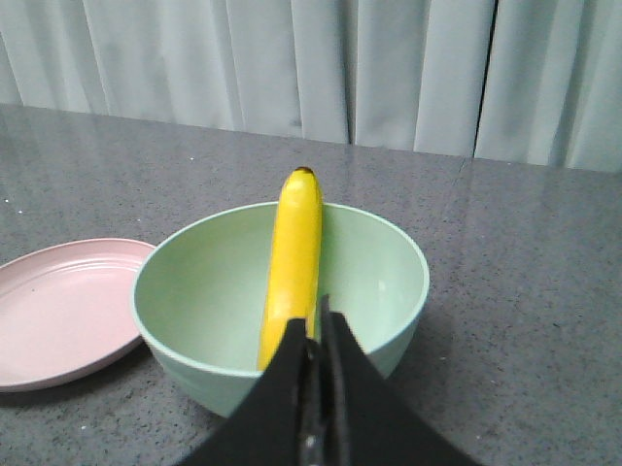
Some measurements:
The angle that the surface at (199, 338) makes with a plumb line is 37 deg.
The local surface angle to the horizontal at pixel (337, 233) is 77 deg.
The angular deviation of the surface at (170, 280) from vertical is 18 deg.
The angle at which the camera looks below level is 31 deg.
